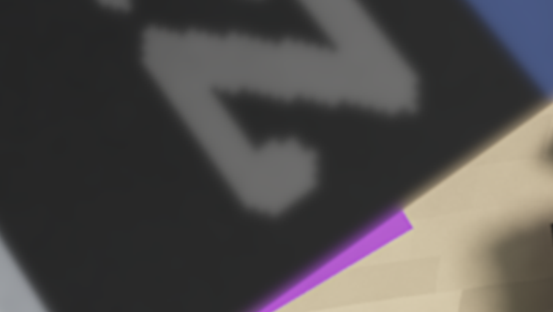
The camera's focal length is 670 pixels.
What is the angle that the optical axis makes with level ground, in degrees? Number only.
58
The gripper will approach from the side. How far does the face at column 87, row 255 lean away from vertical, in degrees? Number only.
50
